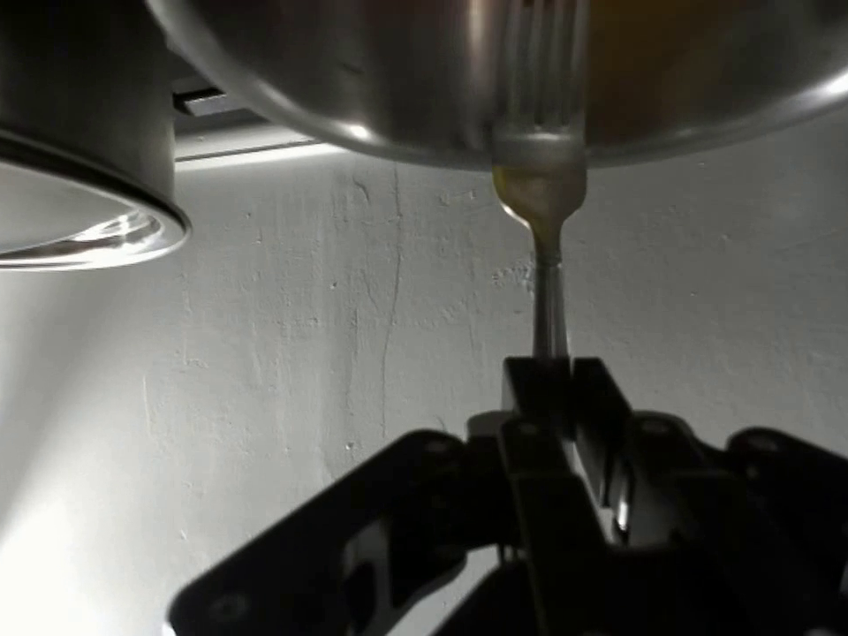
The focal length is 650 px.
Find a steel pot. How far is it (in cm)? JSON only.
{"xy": [21, 100], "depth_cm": 13.2}
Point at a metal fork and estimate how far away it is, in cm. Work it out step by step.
Position in the image: (539, 170)
Opposite edges: (493, 179), (586, 180)
Span in the image = √((586 − 493)² + (180 − 179)²) = 93 px
Actual span ≈ 2.5 cm
Distance from the camera = focal length × actual span ÷ span in the image = 650 × 2.5 ÷ 93 = 17.5 cm
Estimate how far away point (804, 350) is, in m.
0.35
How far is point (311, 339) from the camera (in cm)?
44.5
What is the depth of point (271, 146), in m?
0.46
